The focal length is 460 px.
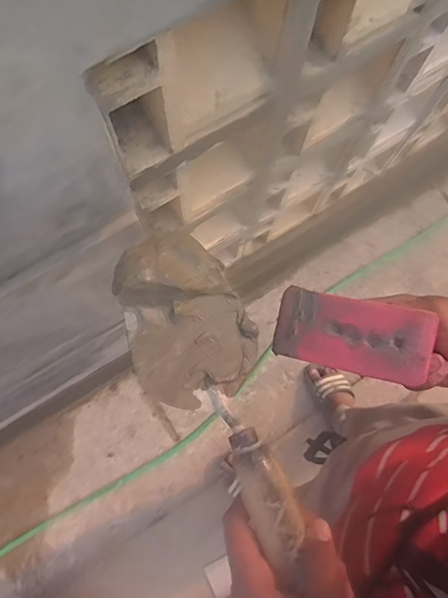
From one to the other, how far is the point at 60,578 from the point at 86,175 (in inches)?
58.17

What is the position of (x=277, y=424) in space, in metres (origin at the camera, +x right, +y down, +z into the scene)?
(0.172, 0.406, 1.500)

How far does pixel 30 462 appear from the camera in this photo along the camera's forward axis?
4.918ft

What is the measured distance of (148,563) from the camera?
1.440 metres

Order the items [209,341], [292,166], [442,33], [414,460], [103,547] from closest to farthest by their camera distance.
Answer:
1. [209,341]
2. [414,460]
3. [442,33]
4. [292,166]
5. [103,547]

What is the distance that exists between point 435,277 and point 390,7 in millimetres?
1308

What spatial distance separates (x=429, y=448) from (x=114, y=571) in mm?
1339

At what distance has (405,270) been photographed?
1.628 m

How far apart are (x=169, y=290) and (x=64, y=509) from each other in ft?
4.525

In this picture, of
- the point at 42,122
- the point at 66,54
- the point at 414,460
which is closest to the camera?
the point at 66,54

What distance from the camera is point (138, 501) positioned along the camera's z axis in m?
1.460

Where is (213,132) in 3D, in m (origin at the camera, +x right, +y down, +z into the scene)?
(-0.010, -0.172, 0.481)

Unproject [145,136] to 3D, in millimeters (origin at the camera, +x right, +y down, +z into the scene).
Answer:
(-80, -164, 473)

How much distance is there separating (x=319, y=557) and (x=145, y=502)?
1296 millimetres

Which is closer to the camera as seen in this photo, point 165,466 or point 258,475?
point 258,475

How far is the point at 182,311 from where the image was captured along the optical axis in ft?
1.158

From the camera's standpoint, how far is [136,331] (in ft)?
1.130

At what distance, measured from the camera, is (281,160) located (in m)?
0.705

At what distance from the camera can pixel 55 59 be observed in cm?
26.8

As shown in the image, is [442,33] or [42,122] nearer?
[42,122]

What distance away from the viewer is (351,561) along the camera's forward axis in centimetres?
36.5

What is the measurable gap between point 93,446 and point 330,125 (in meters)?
1.199

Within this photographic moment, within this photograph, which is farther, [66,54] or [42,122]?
[42,122]
